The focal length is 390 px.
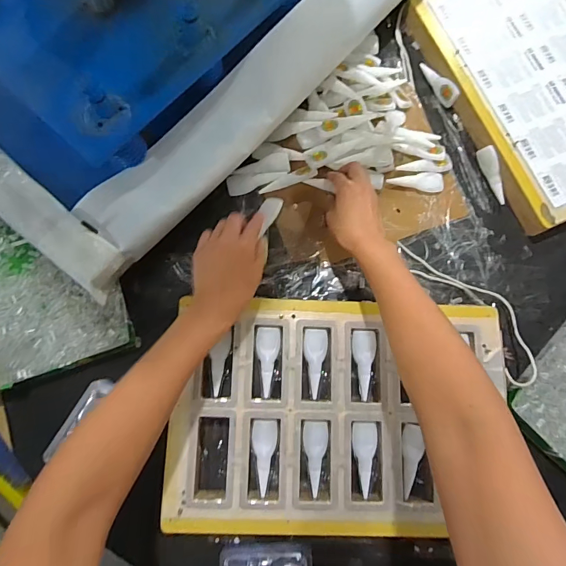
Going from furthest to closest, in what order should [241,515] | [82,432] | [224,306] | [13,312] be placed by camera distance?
1. [13,312]
2. [241,515]
3. [224,306]
4. [82,432]

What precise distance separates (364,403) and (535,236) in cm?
35.1

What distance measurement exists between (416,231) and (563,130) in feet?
0.86

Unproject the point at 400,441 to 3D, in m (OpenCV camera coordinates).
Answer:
(0.143, 0.194, 0.474)

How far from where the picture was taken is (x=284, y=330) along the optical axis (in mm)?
495

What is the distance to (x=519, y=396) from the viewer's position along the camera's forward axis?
1.677 feet

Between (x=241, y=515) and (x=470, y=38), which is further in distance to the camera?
(x=470, y=38)

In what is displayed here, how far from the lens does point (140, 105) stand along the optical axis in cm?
42.9

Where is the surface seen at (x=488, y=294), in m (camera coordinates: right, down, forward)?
(0.292, 0.016, 0.550)

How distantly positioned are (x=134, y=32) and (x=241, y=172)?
203mm

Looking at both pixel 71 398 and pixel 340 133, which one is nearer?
pixel 71 398

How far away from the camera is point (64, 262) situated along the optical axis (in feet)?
1.52

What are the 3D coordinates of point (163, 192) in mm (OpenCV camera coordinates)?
(-147, -112, 479)

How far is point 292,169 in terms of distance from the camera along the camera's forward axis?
561mm

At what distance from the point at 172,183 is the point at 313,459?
38.2 centimetres

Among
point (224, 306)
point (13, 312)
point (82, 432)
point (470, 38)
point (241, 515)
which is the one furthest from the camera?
point (470, 38)

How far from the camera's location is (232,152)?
505mm

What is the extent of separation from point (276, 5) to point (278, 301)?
360 millimetres

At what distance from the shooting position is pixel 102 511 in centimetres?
30.9

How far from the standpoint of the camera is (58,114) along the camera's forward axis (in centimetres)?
41.4

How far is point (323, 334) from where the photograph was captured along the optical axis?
0.50m

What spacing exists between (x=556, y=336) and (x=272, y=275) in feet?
1.30

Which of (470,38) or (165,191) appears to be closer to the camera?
(165,191)
